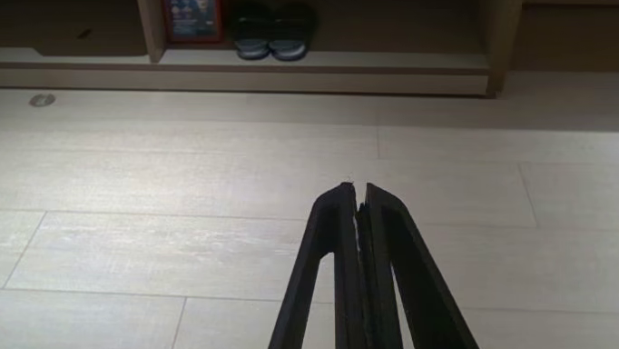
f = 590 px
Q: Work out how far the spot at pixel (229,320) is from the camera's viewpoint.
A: 92 cm
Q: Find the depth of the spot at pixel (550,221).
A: 110 cm
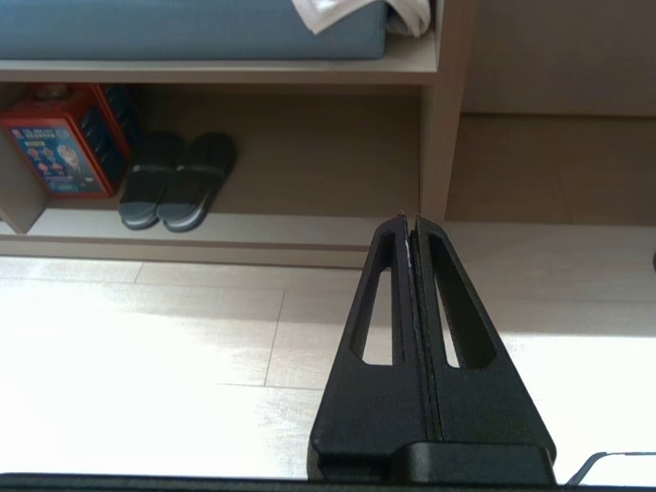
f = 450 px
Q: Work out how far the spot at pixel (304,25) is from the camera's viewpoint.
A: 57 cm
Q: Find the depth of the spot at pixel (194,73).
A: 62 cm
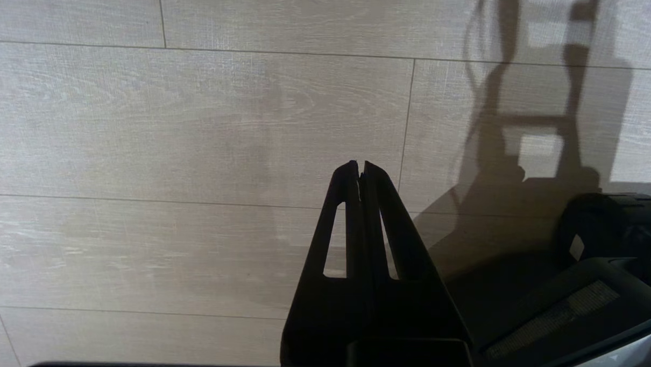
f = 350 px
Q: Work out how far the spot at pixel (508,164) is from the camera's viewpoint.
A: 45 cm
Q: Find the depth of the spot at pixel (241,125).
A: 44 cm
